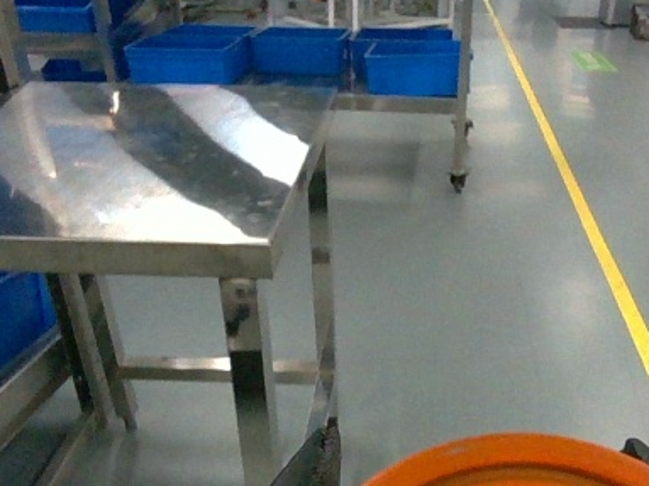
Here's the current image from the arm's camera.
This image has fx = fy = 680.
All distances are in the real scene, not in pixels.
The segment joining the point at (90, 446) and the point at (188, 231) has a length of 41.2in.
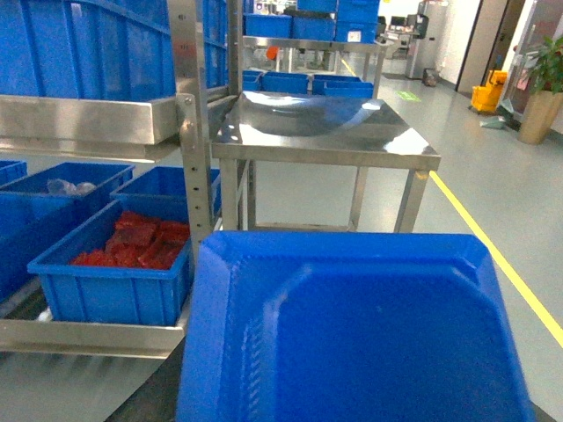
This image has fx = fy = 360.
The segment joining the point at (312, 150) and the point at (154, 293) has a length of 20.2in.
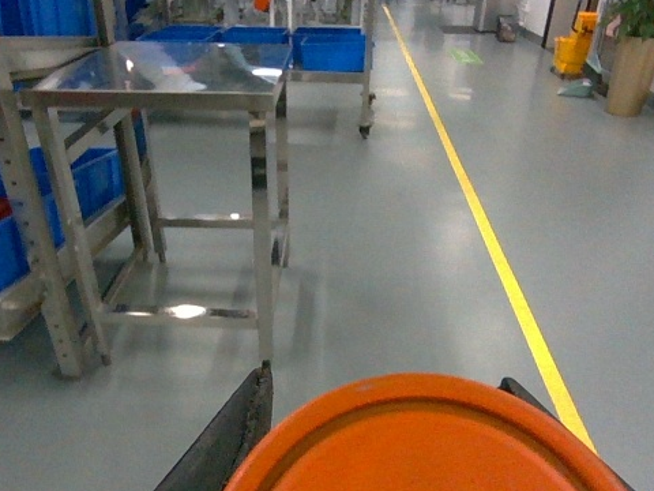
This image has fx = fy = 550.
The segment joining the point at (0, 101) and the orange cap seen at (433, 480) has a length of 50.0in.
